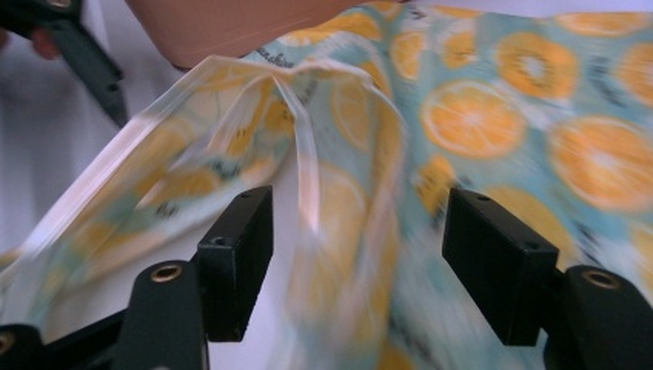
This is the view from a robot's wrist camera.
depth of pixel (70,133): 0.19 m
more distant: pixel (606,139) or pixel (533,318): Pixel (606,139)
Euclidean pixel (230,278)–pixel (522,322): 0.06 m
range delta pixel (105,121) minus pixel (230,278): 0.13 m
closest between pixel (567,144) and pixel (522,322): Pixel (522,322)
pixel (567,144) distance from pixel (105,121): 0.25 m
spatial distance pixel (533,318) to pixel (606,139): 0.14 m
